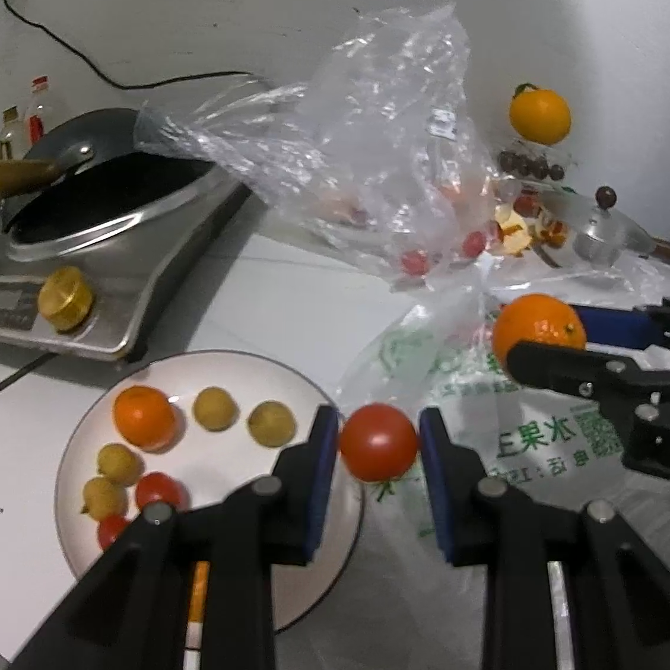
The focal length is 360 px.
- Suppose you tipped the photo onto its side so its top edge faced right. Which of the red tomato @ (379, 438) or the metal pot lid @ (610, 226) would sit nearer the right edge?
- the metal pot lid
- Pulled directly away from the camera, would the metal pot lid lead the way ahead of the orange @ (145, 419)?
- yes
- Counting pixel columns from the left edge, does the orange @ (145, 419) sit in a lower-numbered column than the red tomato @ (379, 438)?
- yes
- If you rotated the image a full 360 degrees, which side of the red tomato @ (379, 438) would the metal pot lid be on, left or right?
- right
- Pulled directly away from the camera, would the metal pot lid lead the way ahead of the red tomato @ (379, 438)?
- yes
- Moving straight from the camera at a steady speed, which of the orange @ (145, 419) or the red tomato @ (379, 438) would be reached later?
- the orange
